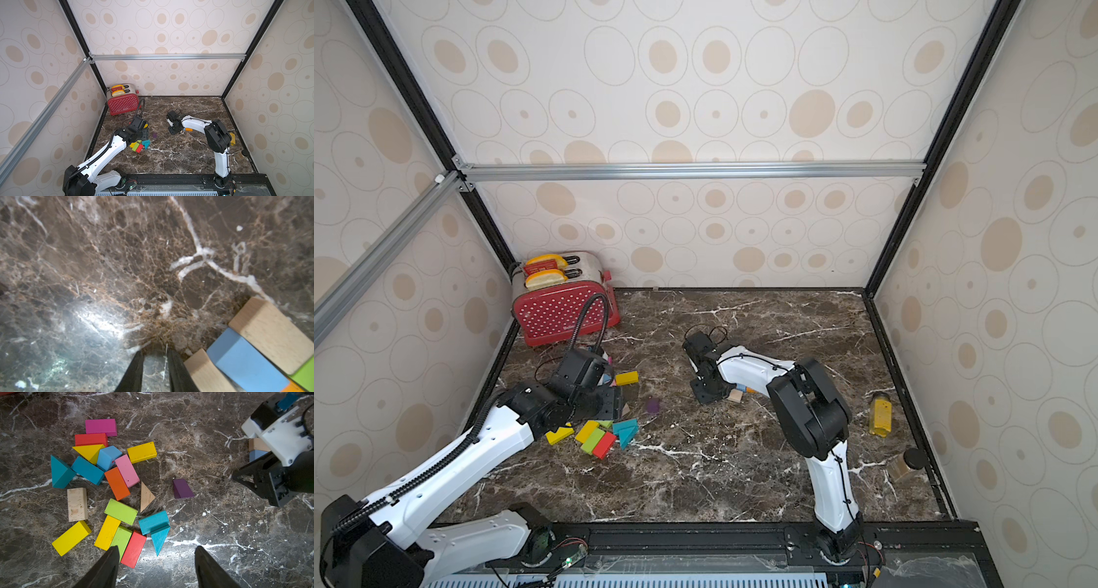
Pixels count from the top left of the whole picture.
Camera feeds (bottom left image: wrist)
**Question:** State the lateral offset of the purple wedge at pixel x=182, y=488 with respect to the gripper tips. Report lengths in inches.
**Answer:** 2.2 in right to line up with the purple wedge at pixel x=182, y=488.

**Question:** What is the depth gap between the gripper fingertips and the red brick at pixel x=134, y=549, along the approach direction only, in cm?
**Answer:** 8.2 cm in the pointing direction.

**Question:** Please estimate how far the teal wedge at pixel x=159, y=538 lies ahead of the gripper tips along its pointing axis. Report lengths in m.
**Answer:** Close to 0.085 m.

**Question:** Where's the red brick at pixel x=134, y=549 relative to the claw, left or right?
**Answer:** Left, I think.

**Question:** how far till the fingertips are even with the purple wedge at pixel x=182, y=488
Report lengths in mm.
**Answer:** About 142 mm along the axis.

